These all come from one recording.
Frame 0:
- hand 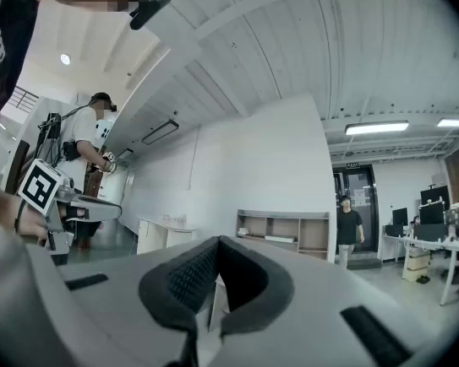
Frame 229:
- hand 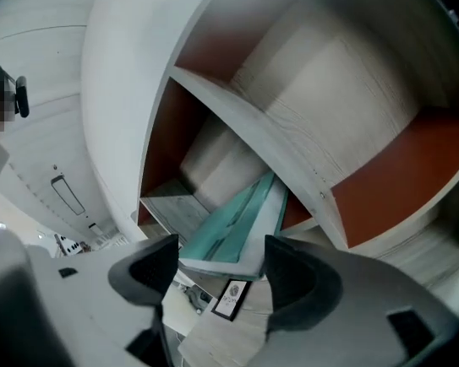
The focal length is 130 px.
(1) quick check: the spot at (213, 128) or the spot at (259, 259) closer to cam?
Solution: When the spot at (213, 128) and the spot at (259, 259) are compared by distance to the camera, the closer is the spot at (259, 259).
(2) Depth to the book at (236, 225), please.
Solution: The book at (236, 225) appears at a camera distance of 0.15 m.
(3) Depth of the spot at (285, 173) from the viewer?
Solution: The image puts the spot at (285, 173) at a depth of 0.10 m.
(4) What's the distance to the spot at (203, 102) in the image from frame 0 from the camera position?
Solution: Measured from the camera, the spot at (203, 102) in the image from frame 0 is 1.75 m away.
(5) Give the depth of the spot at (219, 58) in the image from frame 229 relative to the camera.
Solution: The distance from the camera to the spot at (219, 58) in the image from frame 229 is 0.12 m.
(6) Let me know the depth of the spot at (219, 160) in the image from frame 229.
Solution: From where the picture was taken, the spot at (219, 160) in the image from frame 229 is about 0.28 m away.
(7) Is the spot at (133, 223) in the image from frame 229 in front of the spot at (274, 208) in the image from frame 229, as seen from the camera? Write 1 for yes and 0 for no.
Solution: 0
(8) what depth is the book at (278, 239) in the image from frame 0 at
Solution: Relative to the camera, the book at (278, 239) in the image from frame 0 sits at a depth of 1.04 m.
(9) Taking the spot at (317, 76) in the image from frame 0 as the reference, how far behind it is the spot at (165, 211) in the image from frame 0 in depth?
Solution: The range offset of the spot at (165, 211) in the image from frame 0 beyond the spot at (317, 76) in the image from frame 0 is 1.10 m.
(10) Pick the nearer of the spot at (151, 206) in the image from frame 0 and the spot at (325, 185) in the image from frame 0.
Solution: When the spot at (151, 206) in the image from frame 0 and the spot at (325, 185) in the image from frame 0 are compared by distance to the camera, the closer is the spot at (325, 185) in the image from frame 0.
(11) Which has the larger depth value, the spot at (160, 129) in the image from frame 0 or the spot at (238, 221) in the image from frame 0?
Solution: Looking at the spot at (160, 129) in the image from frame 0 and the spot at (238, 221) in the image from frame 0, the one further back is the spot at (160, 129) in the image from frame 0.
